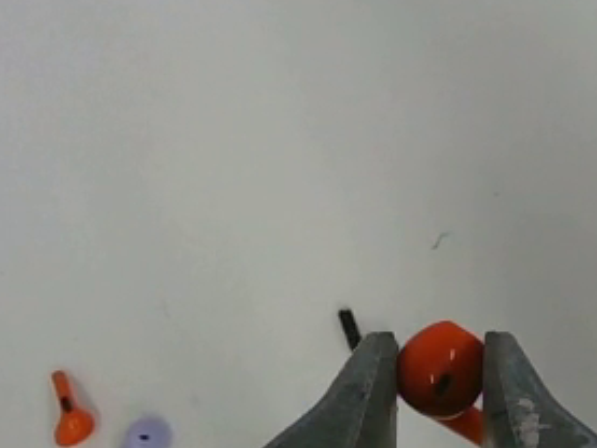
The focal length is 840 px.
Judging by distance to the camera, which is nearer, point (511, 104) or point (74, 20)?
point (511, 104)

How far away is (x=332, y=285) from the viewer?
36.8cm

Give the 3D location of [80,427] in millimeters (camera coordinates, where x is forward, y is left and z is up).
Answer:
(353, 85, -81)

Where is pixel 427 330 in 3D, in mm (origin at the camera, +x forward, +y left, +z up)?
(141, -22, -18)

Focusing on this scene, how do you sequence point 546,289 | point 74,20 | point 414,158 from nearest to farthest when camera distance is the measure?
point 546,289 < point 414,158 < point 74,20

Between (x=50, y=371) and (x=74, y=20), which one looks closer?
(x=50, y=371)

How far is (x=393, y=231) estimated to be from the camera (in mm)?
373

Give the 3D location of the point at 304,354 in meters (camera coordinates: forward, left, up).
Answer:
(0.359, -0.003, -0.055)

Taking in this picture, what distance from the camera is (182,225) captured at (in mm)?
388

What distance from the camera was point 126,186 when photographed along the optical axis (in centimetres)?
39.8

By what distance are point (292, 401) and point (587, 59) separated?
8.34 inches

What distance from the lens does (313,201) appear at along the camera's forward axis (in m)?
0.383

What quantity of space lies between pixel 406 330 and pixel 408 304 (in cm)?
1.2

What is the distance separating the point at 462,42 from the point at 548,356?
159mm

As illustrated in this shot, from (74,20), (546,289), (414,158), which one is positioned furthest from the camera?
(74,20)

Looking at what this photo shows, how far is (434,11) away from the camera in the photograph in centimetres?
41.2

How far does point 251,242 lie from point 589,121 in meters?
0.165

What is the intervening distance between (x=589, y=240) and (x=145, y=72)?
22.2 cm

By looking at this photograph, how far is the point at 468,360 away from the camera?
136 mm

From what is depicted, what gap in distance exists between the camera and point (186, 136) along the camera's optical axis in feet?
1.325

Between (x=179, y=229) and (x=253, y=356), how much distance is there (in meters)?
0.068

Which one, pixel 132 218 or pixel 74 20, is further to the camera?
pixel 74 20

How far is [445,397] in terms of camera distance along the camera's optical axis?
0.448 feet
